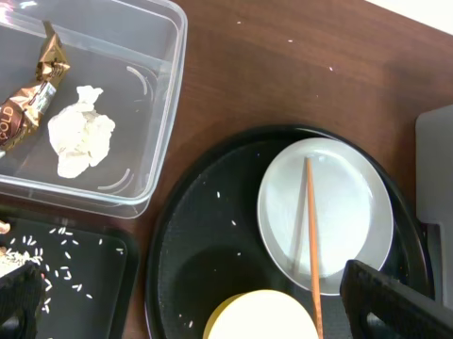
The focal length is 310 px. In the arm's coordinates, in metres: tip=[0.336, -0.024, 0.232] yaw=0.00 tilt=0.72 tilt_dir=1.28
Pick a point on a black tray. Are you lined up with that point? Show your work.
Black tray: pixel (209, 262)
Going straight down, the gripper lands at: (137, 252)
Gap right in the picture ~ 0.080 m
Gap up in the picture ~ -0.011 m
Picture right, in the arm's axes = (cos(yaw), sin(yaw)) = (cos(0.00), sin(0.00)) = (1.000, 0.000)
Picture up, in the arm's axes = (-sin(yaw), cos(yaw)) = (0.000, 1.000)
Move = gap right * picture right + gap up * picture up = 0.080 * (1.000, 0.000) + (-0.011) * (0.000, 1.000) = (0.080, -0.011) m
Target = tip + move = (0.336, -0.024) + (0.080, -0.011) = (0.416, -0.035) m
Distance to move = sqrt(0.080**2 + (-0.011)**2) = 0.081 m
Lined up (within 0.02 m)? 0.081 >= 0.02, so no
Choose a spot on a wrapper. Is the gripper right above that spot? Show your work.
Wrapper: pixel (15, 123)
Going straight down, the gripper lands at: (137, 252)
Gap right in the picture ~ -0.123 m
Gap up in the picture ~ 0.119 m
Picture right, in the arm's axes = (cos(yaw), sin(yaw)) = (cos(0.00), sin(0.00)) = (1.000, 0.000)
Picture up, in the arm's axes = (-sin(yaw), cos(yaw)) = (0.000, 1.000)
Move = gap right * picture right + gap up * picture up = -0.123 * (1.000, 0.000) + 0.119 * (0.000, 1.000) = (-0.123, 0.119) m
Target = tip + move = (0.336, -0.024) + (-0.123, 0.119) = (0.213, 0.095) m
Distance to move = sqrt((-0.123)**2 + 0.119**2) = 0.171 m
Lined up (within 0.02 m)? 0.171 >= 0.02, so no
